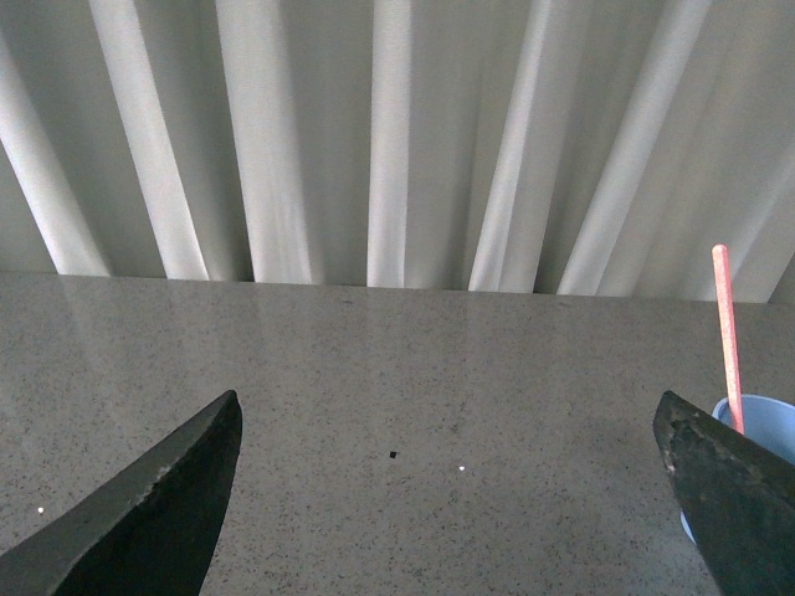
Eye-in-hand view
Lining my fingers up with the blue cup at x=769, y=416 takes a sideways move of ten inches right.
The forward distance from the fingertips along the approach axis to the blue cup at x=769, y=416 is seven inches.
